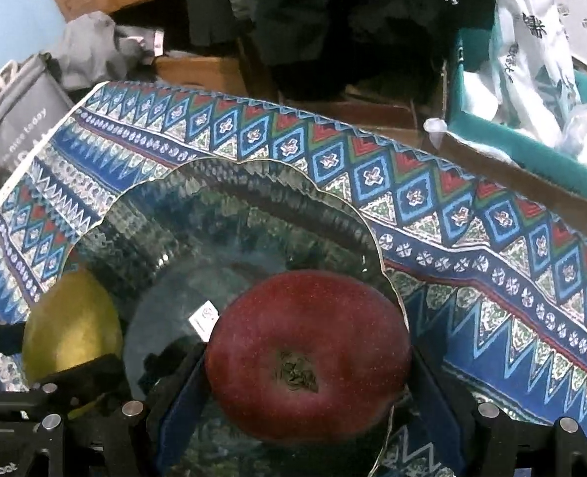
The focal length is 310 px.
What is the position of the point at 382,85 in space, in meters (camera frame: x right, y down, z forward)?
(0.197, -0.356, 0.621)

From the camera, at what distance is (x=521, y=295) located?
14.7cm

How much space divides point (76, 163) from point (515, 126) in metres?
0.576

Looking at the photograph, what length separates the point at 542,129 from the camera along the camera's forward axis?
27.5cm

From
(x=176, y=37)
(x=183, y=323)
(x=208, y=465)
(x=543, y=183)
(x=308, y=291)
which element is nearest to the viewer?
(x=308, y=291)

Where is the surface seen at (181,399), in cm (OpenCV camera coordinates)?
(-3.3, 4.5, 7.5)

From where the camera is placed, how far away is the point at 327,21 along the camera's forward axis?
1.233 ft

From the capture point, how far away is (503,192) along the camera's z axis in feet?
0.587

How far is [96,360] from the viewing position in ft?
0.382

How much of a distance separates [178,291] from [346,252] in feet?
0.414

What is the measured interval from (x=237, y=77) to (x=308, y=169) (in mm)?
569

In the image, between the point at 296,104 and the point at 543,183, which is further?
the point at 296,104

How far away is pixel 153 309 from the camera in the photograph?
21.3 centimetres

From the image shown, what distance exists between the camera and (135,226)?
24.7 cm

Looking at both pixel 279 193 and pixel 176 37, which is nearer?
pixel 279 193

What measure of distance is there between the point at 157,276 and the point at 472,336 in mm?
224

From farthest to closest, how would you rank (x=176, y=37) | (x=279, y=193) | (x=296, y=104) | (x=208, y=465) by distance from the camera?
(x=176, y=37), (x=296, y=104), (x=279, y=193), (x=208, y=465)

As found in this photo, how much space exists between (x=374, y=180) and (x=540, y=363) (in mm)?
173

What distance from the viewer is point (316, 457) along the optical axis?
0.140m

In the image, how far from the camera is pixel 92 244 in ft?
0.737

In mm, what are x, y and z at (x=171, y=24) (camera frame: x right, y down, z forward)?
(-376, -663, 712)

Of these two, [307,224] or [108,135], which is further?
[108,135]

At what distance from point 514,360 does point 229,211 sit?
224 mm
